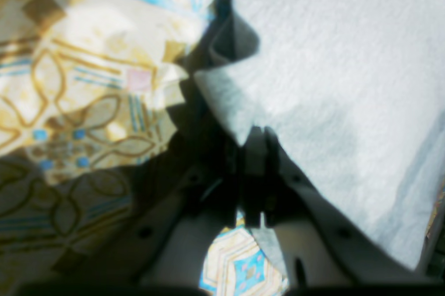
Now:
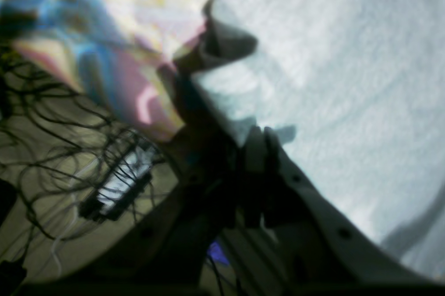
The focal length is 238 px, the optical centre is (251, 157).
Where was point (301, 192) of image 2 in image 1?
on the gripper
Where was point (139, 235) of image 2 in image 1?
on the gripper
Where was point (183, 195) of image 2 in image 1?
on the gripper
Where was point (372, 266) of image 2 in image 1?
on the gripper
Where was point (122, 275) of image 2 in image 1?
on the gripper
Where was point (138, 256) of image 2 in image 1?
on the gripper
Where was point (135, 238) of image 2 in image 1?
on the gripper
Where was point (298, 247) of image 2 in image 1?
on the gripper
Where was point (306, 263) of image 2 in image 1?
on the gripper
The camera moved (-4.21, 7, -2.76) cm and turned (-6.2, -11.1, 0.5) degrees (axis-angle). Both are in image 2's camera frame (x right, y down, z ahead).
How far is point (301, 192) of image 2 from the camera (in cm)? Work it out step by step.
Match in image 1: it moves with the camera, so can't triangulate
Depth ≈ 7.8 cm
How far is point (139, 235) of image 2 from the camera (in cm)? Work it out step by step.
Match in image 1: it moves with the camera, so can't triangulate
Depth ≈ 6.3 cm
